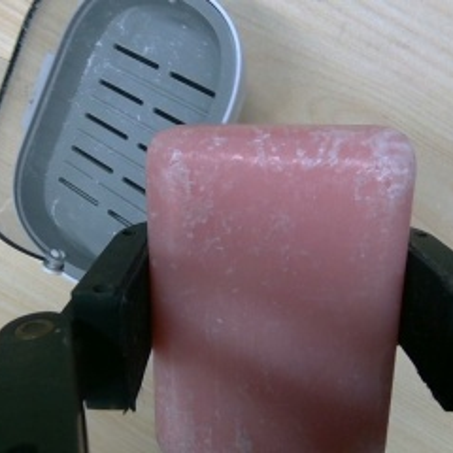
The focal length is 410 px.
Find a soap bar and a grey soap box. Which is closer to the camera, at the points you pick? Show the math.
Soap bar: at (278, 201), depth ≈ 6.8 cm
Grey soap box: at (123, 70), depth ≈ 17.9 cm
Compare the depths: 6.8 < 17.9
Closer: soap bar
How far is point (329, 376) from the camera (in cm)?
7.4
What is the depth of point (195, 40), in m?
0.165
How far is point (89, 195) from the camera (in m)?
0.188
